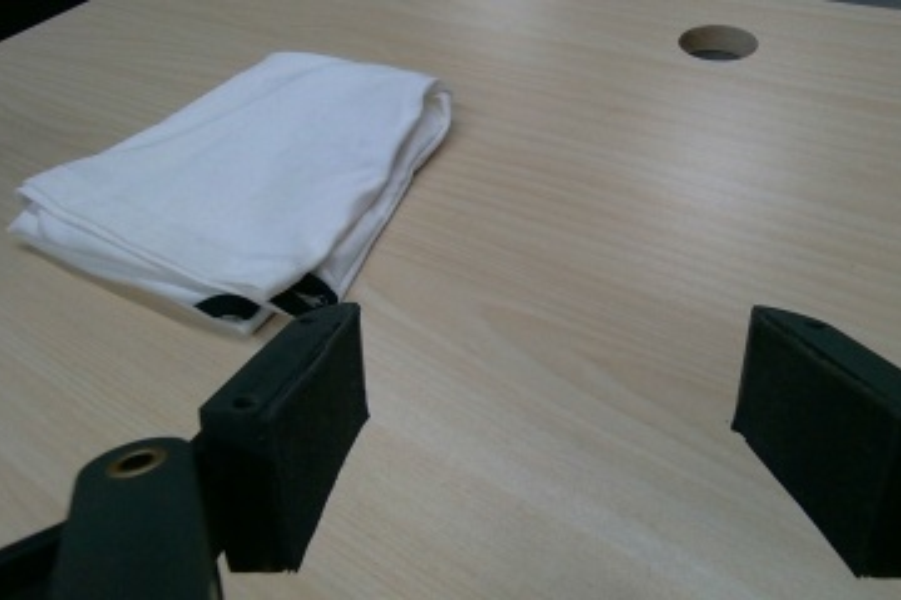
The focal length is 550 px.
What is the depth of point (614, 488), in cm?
18.1
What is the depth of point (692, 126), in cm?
30.3
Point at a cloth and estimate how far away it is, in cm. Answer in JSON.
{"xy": [239, 176], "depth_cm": 27.4}
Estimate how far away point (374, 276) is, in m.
0.25
